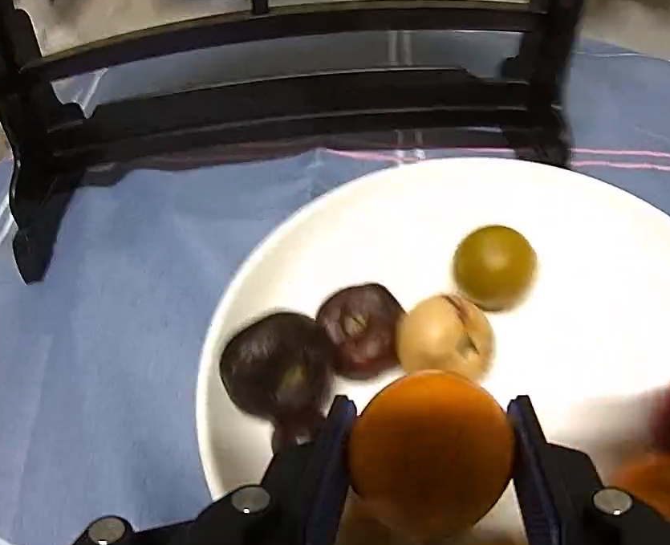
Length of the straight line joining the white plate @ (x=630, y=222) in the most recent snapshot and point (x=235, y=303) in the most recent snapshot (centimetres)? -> Approx. 20.3 centimeters
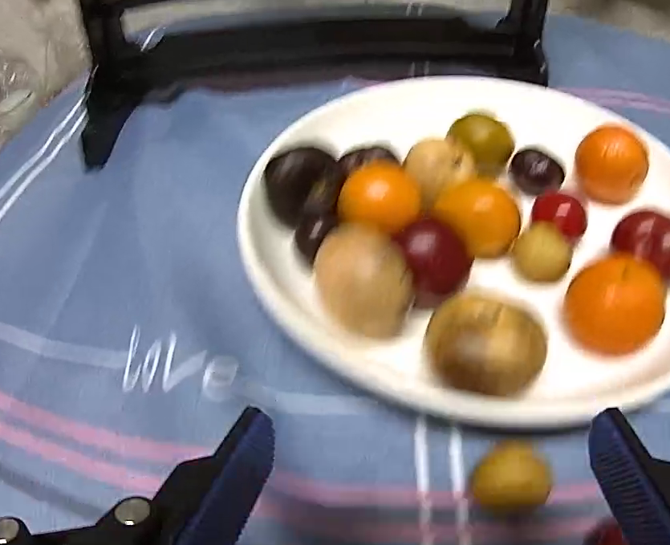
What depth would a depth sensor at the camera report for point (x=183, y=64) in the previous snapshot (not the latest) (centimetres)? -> Approx. 43.1 centimeters
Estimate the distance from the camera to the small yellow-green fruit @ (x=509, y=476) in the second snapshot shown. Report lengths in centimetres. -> Approx. 14.6 centimeters
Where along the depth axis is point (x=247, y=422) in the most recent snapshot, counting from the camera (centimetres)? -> Approx. 11.1 centimeters
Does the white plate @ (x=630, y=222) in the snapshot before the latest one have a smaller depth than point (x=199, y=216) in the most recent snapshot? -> Yes
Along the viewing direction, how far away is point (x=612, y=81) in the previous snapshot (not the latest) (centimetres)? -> Approx. 35.9 centimeters
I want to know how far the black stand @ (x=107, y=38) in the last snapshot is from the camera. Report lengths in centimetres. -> Approx. 33.9 centimeters
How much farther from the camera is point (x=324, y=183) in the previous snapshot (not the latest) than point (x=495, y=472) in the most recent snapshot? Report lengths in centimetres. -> 14.9 centimeters
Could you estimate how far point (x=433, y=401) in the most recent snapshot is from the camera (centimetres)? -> Approx. 15.4 centimeters
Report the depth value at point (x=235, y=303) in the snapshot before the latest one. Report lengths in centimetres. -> Approx. 21.0 centimeters
